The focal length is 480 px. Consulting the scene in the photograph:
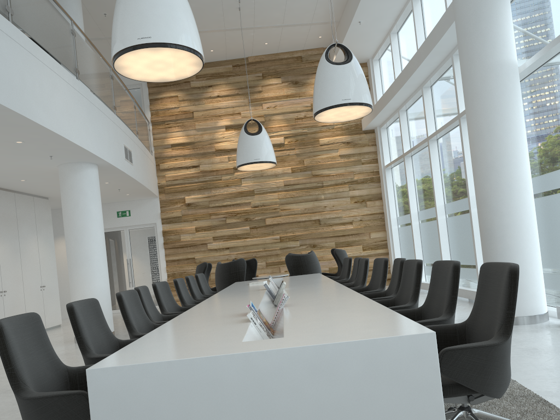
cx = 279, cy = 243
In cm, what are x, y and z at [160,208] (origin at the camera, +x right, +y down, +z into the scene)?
(-333, -99, 1353)

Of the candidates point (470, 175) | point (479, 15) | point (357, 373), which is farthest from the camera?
point (470, 175)

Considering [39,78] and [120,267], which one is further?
[120,267]

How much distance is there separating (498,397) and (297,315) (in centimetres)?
124

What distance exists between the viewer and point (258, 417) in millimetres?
2059

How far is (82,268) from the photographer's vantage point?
326 inches

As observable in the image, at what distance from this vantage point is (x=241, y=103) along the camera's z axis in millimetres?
13467

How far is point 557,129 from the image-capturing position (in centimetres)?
582

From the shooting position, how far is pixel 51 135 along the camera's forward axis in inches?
261

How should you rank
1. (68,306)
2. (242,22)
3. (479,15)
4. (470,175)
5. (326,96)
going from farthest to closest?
1. (242,22)
2. (470,175)
3. (326,96)
4. (479,15)
5. (68,306)

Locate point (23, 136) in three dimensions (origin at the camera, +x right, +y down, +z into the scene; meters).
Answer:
(-3.47, -1.45, 6.58)

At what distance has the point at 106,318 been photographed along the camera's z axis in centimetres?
844

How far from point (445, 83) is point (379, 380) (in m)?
8.37

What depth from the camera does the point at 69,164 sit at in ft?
27.3

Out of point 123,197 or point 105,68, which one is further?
point 123,197

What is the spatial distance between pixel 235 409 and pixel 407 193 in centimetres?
1011

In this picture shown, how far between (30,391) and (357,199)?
11.7 metres

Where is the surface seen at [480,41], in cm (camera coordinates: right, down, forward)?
(244, -245, 588)

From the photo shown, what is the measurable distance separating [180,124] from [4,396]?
32.3 feet

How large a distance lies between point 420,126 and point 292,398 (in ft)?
31.7

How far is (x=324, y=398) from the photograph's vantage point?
206cm

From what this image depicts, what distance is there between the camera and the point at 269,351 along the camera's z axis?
2066 millimetres
